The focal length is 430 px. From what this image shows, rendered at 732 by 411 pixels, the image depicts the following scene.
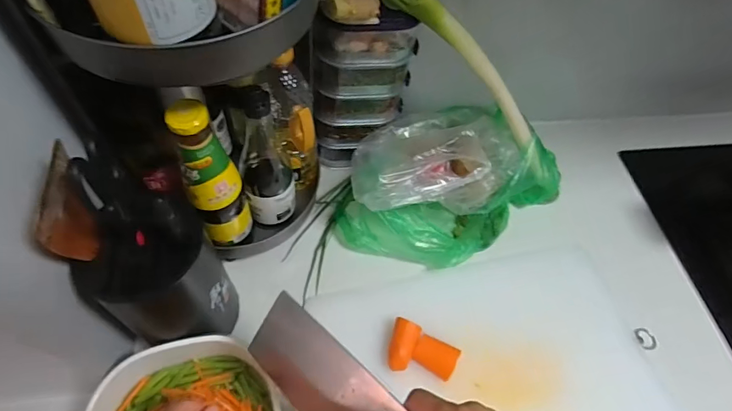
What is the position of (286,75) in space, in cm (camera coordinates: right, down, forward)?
(-9.6, -15.7, 51.0)

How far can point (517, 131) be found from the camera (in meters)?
0.63

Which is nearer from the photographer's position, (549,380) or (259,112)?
(259,112)

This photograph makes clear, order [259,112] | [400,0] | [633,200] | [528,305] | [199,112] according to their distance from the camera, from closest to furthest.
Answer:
[199,112], [259,112], [400,0], [528,305], [633,200]

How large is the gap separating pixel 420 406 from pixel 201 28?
0.33 meters

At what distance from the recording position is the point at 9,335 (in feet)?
1.68

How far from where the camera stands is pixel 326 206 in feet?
2.31

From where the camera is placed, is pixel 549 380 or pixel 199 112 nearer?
pixel 199 112

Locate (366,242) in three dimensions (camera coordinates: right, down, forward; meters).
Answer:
(-0.001, 0.054, 0.647)

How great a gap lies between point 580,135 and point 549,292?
0.39 metres

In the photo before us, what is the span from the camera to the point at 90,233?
0.39 metres

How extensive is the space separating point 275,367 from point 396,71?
40.6cm

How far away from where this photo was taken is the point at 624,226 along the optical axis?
0.77 meters

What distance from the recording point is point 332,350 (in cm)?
39.1

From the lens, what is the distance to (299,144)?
584 mm

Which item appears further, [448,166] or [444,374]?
[448,166]

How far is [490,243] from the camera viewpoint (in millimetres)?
669

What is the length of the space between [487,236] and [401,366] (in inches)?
9.33

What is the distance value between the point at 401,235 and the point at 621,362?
1.134ft

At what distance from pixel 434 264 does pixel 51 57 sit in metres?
0.52

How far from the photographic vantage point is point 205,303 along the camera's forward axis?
49.0 centimetres

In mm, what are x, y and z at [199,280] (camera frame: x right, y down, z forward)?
(-190, 85, 483)

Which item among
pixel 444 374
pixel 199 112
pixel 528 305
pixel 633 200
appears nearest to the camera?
pixel 199 112
